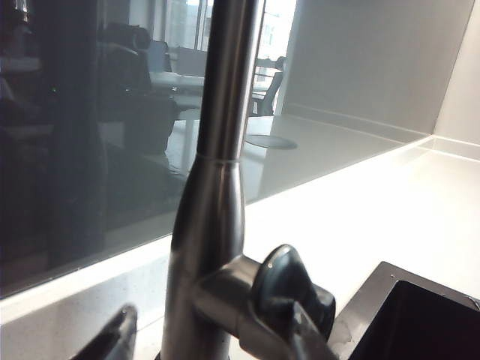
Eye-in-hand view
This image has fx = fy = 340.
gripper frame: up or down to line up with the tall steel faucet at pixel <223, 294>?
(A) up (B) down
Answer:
B
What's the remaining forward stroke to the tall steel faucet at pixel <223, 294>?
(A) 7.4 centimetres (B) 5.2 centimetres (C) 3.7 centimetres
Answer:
B
